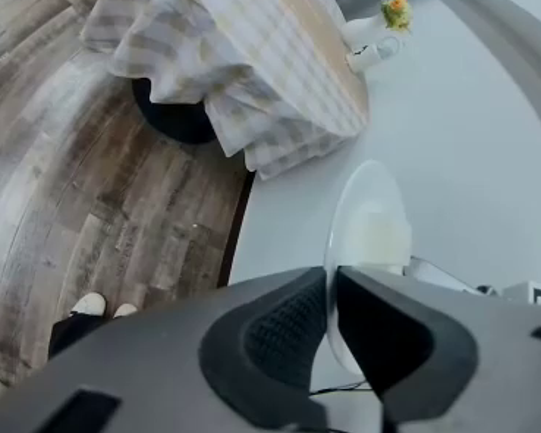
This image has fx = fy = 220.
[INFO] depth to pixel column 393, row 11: 0.481 m
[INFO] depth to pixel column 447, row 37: 0.577 m
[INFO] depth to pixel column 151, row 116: 0.844 m
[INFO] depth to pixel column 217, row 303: 0.083 m
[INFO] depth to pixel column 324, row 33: 0.547 m
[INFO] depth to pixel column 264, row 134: 0.469 m
